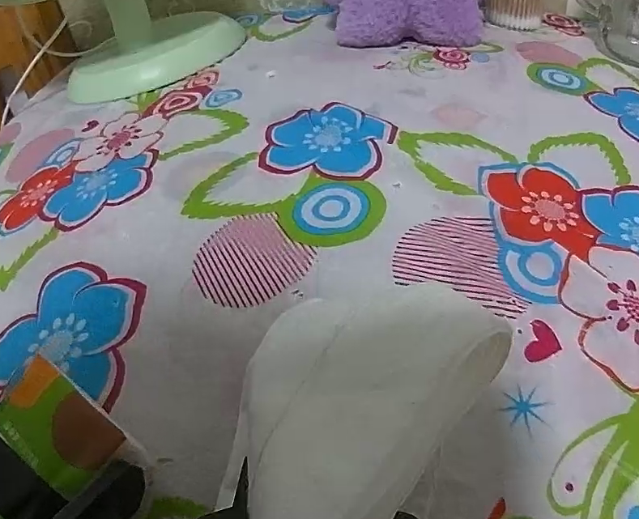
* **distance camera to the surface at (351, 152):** 26.2 centimeters
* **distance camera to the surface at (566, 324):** 16.9 centimeters
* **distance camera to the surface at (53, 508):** 11.1 centimeters
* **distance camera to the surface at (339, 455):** 7.7 centimeters
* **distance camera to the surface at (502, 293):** 18.1 centimeters
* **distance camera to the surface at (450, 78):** 32.2 centimeters
